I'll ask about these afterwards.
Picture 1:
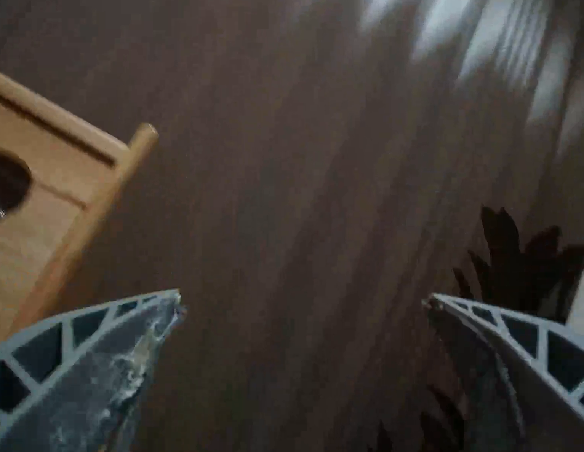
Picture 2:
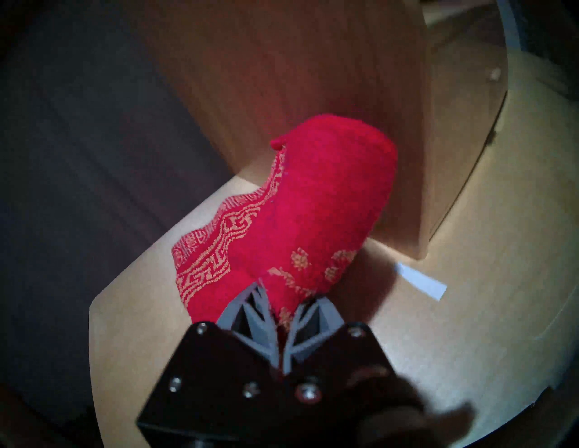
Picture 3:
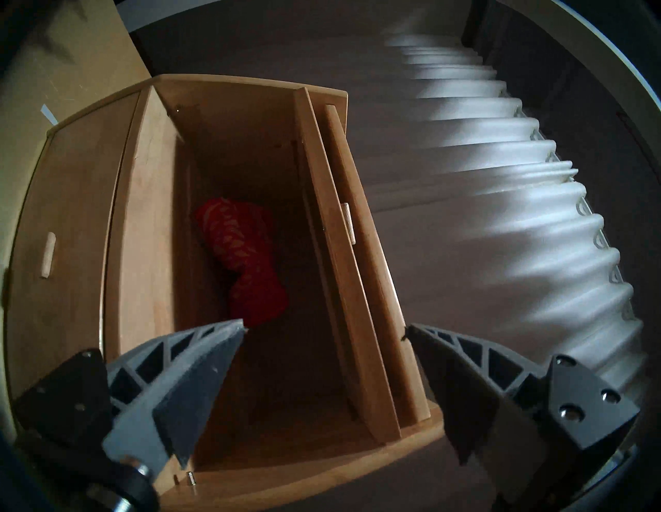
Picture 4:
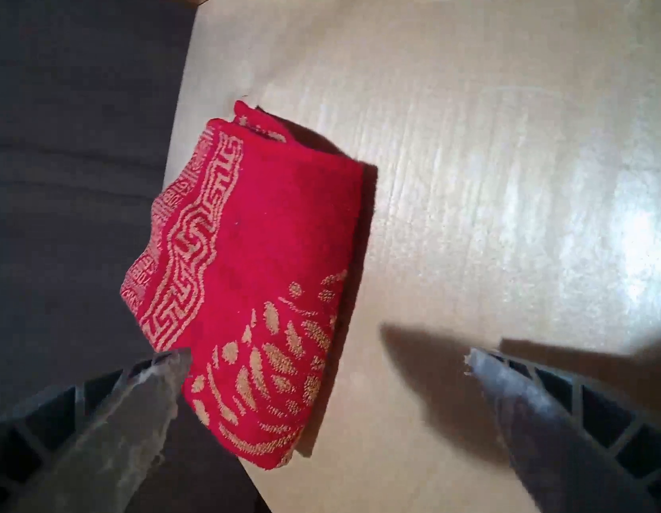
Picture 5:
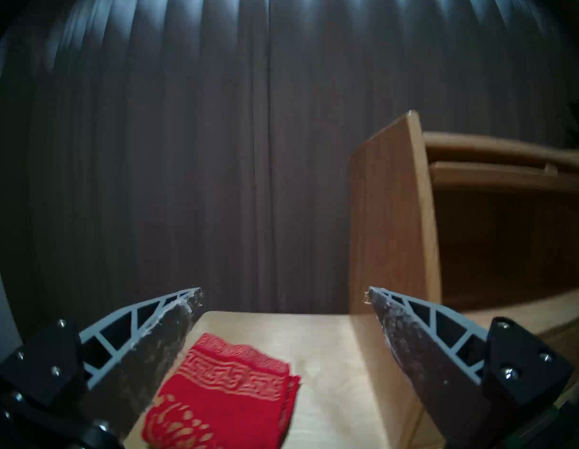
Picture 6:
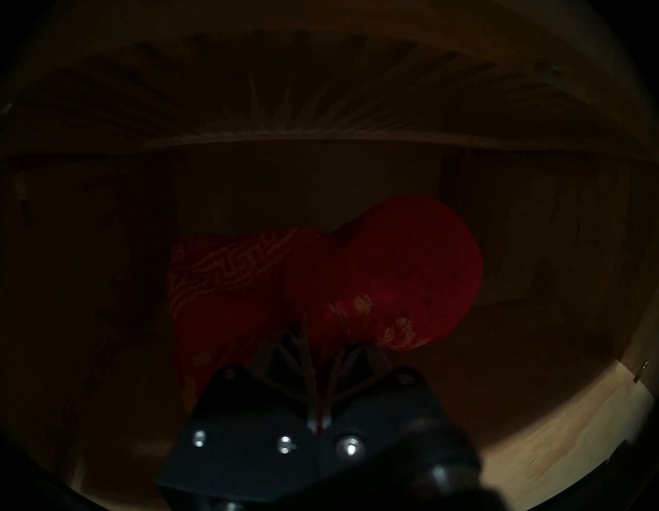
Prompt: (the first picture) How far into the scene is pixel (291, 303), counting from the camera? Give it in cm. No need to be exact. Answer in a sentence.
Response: In camera coordinates, pixel (291, 303) has a depth of 116cm.

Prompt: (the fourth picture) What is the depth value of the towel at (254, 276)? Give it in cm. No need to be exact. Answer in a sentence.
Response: The camera depth at the towel at (254, 276) is 20cm.

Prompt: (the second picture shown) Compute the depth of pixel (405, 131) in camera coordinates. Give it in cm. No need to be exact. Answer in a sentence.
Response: In camera coordinates, pixel (405, 131) has a depth of 10cm.

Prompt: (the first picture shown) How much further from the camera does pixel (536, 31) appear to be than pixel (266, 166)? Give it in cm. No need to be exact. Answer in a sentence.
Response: The camera's distance to pixel (536, 31) is greater than its distance to pixel (266, 166) by 34cm.

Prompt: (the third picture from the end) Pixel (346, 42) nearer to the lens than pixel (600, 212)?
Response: no

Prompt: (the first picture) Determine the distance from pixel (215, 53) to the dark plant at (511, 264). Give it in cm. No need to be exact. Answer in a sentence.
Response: Pixel (215, 53) and the dark plant at (511, 264) are 113cm apart.

